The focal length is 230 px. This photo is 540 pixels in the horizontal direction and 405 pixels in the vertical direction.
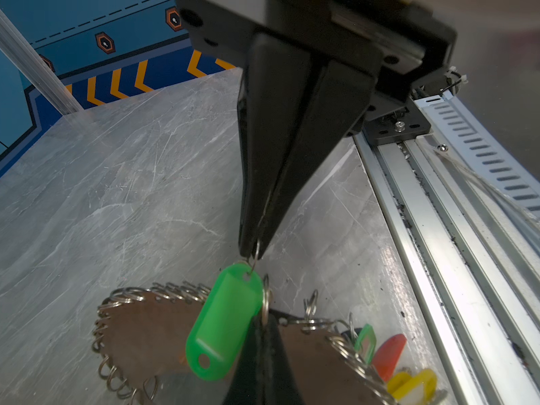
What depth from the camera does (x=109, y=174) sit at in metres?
0.375

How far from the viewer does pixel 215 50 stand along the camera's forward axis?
4.02 inches

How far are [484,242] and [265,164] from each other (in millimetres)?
212

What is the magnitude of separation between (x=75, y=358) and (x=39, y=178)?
0.386m

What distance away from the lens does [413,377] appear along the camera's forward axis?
14.5cm

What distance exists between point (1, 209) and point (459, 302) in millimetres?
657

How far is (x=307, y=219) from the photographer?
239 millimetres

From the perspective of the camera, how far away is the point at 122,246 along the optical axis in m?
0.273

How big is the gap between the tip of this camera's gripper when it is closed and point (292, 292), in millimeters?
108

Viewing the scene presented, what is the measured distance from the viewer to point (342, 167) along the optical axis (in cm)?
27.1

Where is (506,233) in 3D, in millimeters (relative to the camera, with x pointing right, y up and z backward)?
(193, -24, -192)

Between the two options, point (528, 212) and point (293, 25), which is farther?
point (528, 212)

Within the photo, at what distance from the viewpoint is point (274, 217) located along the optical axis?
0.095 m

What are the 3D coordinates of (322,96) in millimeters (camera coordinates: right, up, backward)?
(18, 34, -77)

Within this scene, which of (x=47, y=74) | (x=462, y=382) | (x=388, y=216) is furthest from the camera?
(x=47, y=74)

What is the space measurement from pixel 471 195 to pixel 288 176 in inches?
8.74

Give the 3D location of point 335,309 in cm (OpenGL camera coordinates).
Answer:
(5.2, -7.9, -18.4)

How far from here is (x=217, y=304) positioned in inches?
3.69

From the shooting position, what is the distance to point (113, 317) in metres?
0.125

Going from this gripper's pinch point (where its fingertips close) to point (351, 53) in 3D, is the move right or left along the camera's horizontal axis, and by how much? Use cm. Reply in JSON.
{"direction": "right", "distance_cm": 3.0}

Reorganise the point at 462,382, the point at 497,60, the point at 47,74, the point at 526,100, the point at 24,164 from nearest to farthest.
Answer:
the point at 462,382
the point at 526,100
the point at 497,60
the point at 24,164
the point at 47,74

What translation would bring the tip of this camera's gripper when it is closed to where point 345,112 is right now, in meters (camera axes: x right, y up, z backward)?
(0.030, 0.079, 0.015)

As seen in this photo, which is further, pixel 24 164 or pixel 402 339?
pixel 24 164

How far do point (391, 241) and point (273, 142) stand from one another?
17.3cm

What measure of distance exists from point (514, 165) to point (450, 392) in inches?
8.11

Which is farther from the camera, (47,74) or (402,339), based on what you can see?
(47,74)

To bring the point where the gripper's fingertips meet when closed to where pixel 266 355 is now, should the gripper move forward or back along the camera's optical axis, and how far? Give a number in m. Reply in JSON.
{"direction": "back", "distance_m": 0.023}
